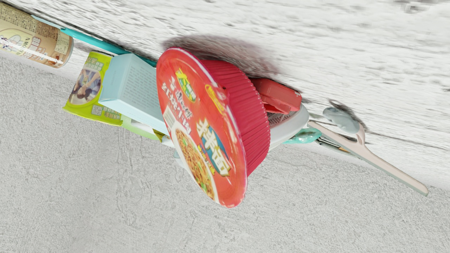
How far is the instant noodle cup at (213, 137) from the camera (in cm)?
38.3
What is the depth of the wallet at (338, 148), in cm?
79.4
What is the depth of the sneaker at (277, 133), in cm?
52.8
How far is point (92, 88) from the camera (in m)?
0.57
